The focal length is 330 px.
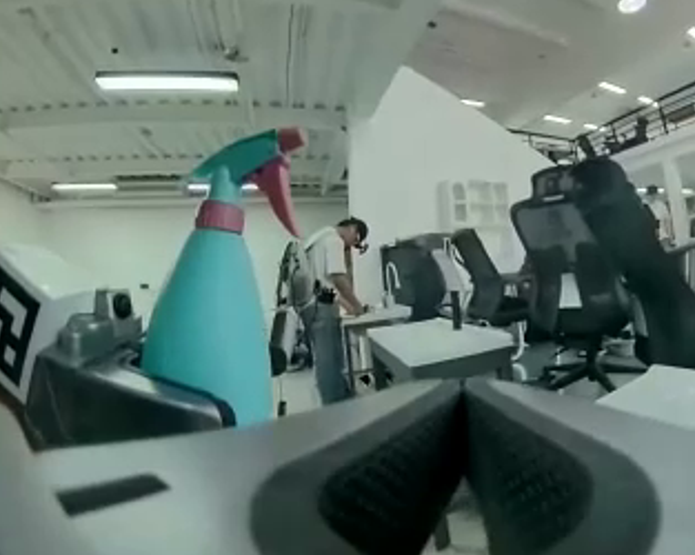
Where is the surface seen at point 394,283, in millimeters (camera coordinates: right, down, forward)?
(396, 53, 2941)

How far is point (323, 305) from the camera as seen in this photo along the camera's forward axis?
229.4 cm

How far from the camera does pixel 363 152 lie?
3254mm

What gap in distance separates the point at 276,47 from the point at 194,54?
0.70m

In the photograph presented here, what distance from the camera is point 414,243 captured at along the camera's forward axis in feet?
9.30

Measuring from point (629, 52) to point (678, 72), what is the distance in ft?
5.49

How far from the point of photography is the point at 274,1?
171.8 centimetres

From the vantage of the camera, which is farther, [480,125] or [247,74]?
[480,125]

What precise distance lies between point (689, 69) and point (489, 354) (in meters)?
8.88

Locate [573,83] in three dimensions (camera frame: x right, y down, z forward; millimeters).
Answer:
(4763, -4254, 5371)

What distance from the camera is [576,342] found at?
1271 millimetres

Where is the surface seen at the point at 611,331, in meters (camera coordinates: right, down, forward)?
(1.111, 0.289, 1.168)

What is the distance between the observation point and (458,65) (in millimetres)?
6092

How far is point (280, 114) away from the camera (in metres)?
3.48

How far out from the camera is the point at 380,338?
5.281 ft

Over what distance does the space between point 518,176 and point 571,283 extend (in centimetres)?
372.4

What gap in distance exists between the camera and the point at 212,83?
92.21 inches

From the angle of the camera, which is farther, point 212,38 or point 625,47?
point 625,47

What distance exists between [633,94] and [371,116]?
7354mm

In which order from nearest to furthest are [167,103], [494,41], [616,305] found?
[616,305]
[167,103]
[494,41]

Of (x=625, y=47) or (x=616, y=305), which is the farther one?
(x=625, y=47)

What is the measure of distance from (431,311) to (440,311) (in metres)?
0.08

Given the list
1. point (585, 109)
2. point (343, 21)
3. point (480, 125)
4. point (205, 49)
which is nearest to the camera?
point (343, 21)
